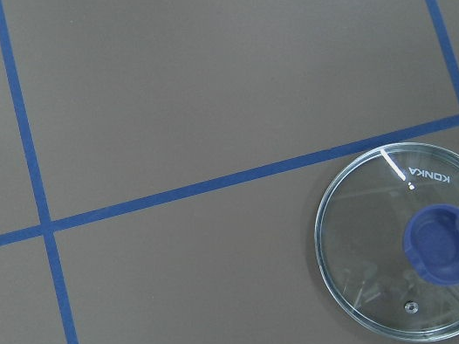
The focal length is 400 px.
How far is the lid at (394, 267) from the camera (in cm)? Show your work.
Physical span ≈ 17.1 cm
Edge pixels: (394, 144), (394, 337)
Apparent span = 337 − 144 = 193 px
Distance from the camera = focal length × physical span ÷ apparent span = 400 × 17.1 ÷ 193 = 35.4 cm
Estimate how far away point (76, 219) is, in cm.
37.6
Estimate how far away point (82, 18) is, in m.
0.392
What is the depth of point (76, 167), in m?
0.380
